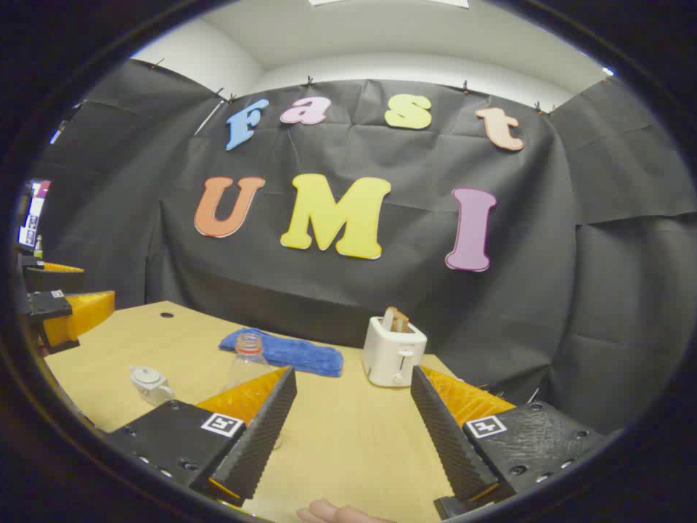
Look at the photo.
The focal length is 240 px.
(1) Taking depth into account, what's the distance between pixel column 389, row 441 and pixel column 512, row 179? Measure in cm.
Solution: Around 91.2 centimeters.
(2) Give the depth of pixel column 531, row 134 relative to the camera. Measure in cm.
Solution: The camera is 58.8 centimeters from pixel column 531, row 134.
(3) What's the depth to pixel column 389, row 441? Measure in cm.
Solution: Somewhere near 28.4 centimeters.
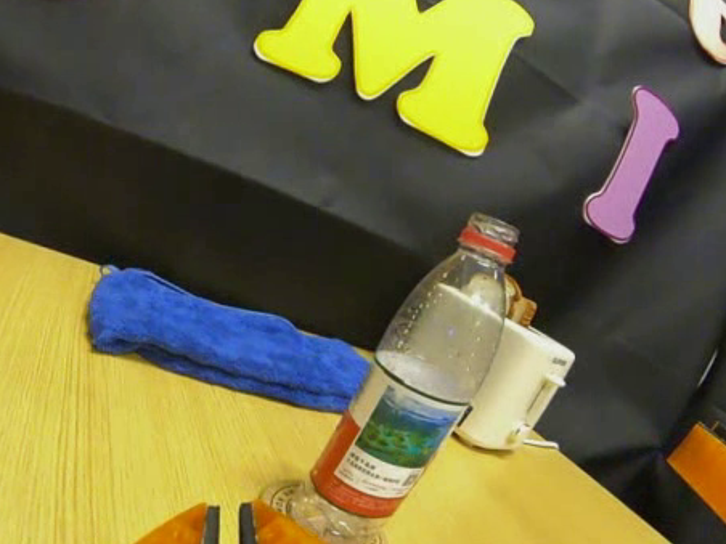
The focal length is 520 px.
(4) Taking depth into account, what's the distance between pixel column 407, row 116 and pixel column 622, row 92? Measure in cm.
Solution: Around 43.5 centimeters.
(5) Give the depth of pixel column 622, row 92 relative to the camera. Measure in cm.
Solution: The camera is 75.5 centimeters from pixel column 622, row 92.
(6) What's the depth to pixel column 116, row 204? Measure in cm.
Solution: Somewhere near 52.3 centimeters.
